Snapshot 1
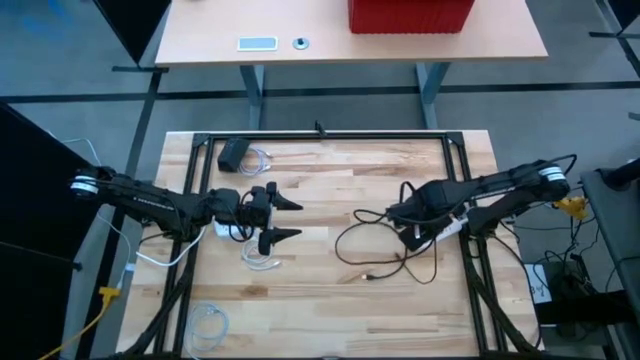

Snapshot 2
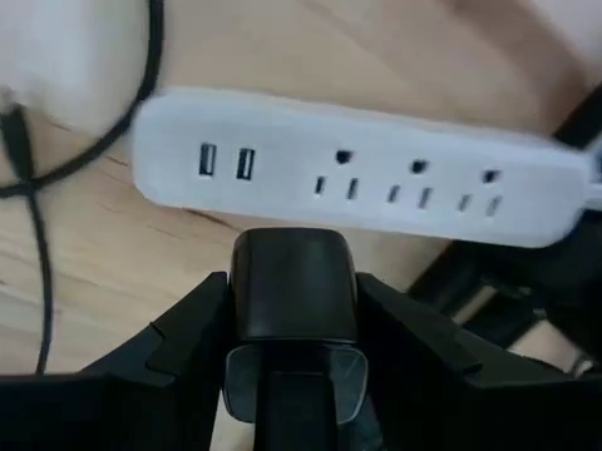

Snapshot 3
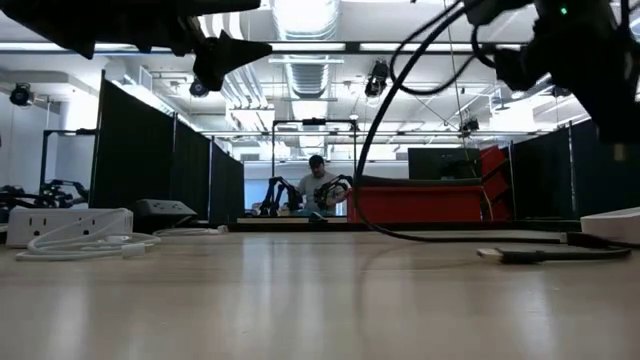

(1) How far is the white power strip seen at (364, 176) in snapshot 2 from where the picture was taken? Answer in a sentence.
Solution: As far as I can tell, the white power strip seen at (364, 176) in snapshot 2 is 156 mm from the camera.
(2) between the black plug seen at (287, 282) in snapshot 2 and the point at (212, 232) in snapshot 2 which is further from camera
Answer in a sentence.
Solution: For the black plug seen at (287, 282) in snapshot 2 versus the point at (212, 232) in snapshot 2, the deeper object is the point at (212, 232) in snapshot 2.
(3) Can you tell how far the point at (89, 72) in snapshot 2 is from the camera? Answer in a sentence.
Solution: From where the picture was taken, the point at (89, 72) in snapshot 2 is about 149 mm away.
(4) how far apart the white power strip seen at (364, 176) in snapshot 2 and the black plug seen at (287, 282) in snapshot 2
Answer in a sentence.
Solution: The 3D distance between the white power strip seen at (364, 176) in snapshot 2 and the black plug seen at (287, 282) in snapshot 2 comes to 76 mm.
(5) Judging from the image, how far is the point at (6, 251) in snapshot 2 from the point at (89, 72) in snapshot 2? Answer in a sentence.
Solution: A string stretched from the point at (6, 251) in snapshot 2 to the point at (89, 72) in snapshot 2 would measure 97 mm.
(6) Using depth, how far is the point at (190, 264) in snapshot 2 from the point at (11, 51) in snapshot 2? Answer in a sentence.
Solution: The Euclidean distance from the point at (190, 264) in snapshot 2 to the point at (11, 51) in snapshot 2 measures 119 mm.
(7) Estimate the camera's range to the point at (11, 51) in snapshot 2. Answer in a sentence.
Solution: The depth of the point at (11, 51) in snapshot 2 is 139 mm.
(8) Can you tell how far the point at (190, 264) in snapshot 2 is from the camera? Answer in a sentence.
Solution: The point at (190, 264) in snapshot 2 is at a depth of 206 mm.
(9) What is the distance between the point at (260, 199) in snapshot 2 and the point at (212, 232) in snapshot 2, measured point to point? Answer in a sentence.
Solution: The direct distance between the point at (260, 199) in snapshot 2 and the point at (212, 232) in snapshot 2 works out to 53 mm.
